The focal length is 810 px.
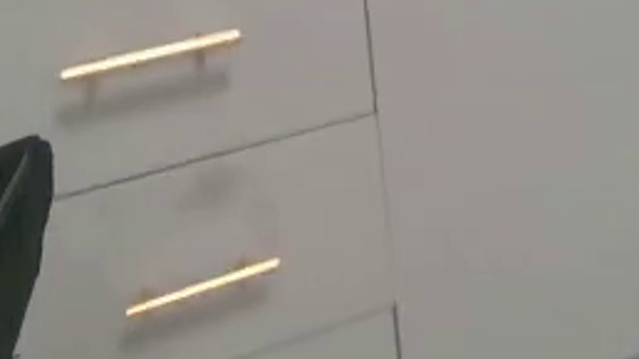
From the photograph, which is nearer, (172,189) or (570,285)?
(172,189)

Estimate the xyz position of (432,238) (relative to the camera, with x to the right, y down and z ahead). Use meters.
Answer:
(0.119, 0.064, 0.870)

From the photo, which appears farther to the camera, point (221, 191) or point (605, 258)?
point (605, 258)

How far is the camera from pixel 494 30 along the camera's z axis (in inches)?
31.66

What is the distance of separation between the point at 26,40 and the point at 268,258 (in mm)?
309

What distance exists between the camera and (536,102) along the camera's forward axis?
33.90 inches

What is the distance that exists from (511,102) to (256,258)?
1.017ft

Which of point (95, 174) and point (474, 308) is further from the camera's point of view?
point (474, 308)

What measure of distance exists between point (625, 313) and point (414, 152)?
1.430ft

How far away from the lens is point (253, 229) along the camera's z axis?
0.773m

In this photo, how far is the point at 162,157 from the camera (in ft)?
2.321

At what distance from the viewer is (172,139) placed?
2.316ft

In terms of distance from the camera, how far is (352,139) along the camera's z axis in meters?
0.783

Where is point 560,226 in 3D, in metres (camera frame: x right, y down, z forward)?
(0.279, 0.055, 0.948)

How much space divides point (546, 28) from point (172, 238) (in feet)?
1.413

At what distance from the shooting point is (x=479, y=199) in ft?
2.880

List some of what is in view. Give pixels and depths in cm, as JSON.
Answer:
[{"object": "drawers", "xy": [142, 204], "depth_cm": 71.5}]

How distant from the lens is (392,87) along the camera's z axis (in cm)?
78.0
